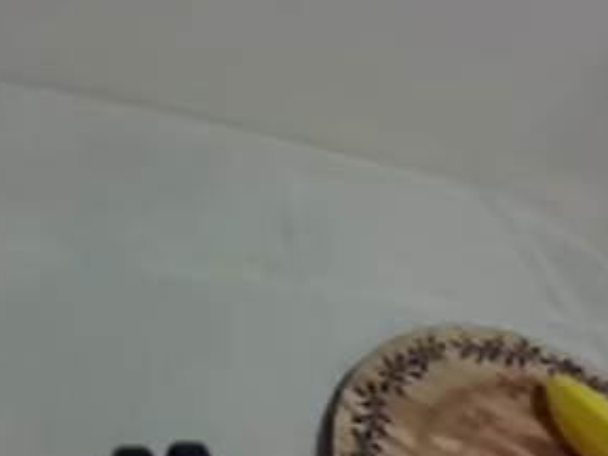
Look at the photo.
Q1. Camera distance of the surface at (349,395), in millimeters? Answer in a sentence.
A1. In camera coordinates, the surface at (349,395) has a depth of 438 mm.

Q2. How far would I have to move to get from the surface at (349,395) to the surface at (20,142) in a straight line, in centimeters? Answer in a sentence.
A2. Taking depth into account, the surface at (349,395) and the surface at (20,142) are 30.2 cm apart.

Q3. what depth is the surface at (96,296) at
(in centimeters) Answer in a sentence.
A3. The distance between the lens and the surface at (96,296) is 44.9 cm.

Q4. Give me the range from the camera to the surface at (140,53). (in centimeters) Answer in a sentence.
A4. The camera is separated from the surface at (140,53) by 65.8 cm.

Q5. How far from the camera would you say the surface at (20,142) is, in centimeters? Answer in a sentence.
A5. The camera is separated from the surface at (20,142) by 56.3 cm.

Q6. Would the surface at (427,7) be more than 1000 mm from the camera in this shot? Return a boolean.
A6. False

